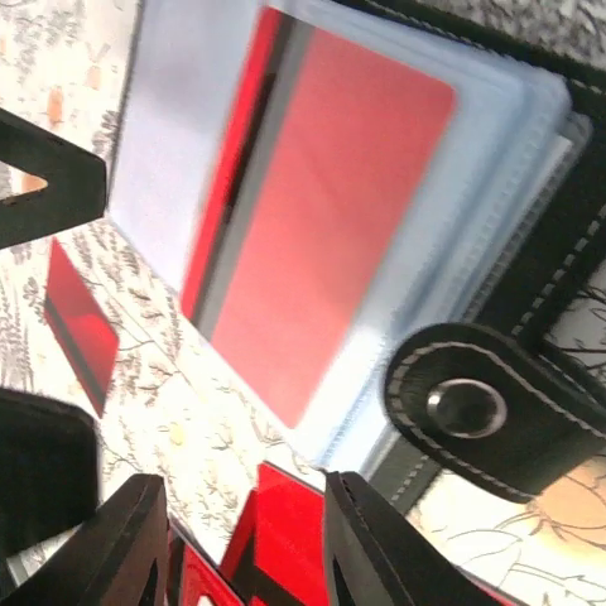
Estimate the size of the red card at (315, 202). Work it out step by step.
Real size: about 8.4 cm
Endpoints: (238, 373), (382, 57)
Size in the image = sqrt((382 - 238)^2 + (373 - 57)^2) = 347 px
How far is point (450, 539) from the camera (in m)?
0.117
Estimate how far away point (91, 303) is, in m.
0.257
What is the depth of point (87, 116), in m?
0.235
